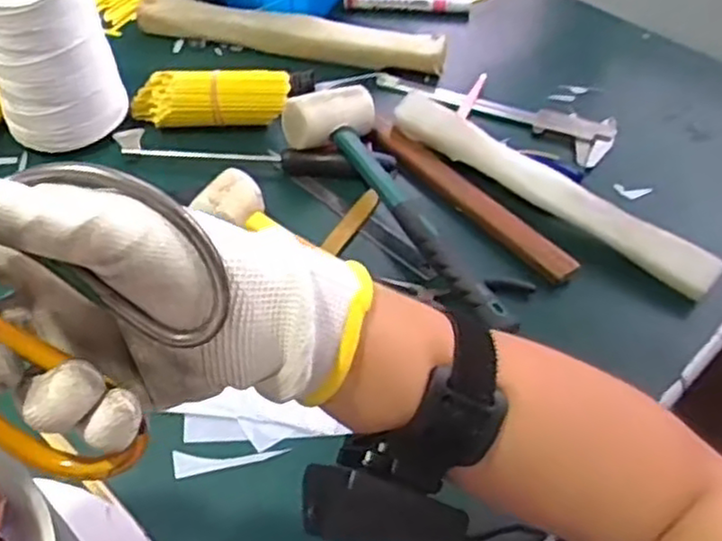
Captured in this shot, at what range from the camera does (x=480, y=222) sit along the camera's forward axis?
0.65m

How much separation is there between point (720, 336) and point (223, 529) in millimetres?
413

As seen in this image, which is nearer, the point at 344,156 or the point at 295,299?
the point at 295,299

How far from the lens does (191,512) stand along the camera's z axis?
0.47 metres

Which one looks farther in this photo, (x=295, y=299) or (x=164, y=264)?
(x=295, y=299)

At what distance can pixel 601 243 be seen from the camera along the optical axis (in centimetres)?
63.2

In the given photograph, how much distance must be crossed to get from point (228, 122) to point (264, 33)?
14.0 cm

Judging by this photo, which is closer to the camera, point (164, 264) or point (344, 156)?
point (164, 264)

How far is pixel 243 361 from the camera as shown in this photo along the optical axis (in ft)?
0.84

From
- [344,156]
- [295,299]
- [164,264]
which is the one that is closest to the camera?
[164,264]

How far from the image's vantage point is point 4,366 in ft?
0.76

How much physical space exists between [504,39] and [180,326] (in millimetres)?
673

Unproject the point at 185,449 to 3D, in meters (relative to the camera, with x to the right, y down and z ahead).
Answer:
(-0.127, 0.128, 0.495)

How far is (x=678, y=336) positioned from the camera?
1.980 feet

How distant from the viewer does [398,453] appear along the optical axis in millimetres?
292

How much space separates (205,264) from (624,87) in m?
0.73

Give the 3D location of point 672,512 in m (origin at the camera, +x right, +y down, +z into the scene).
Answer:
(0.128, 0.103, 0.318)

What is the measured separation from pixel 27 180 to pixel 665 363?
1.762ft

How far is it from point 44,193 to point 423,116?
0.49 meters

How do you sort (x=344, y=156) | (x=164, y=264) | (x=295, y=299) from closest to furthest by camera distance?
(x=164, y=264)
(x=295, y=299)
(x=344, y=156)

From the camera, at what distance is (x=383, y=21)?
868 mm

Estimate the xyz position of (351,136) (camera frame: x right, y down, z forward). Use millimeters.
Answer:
(-13, -119, 657)

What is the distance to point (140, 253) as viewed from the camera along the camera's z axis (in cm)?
22.0
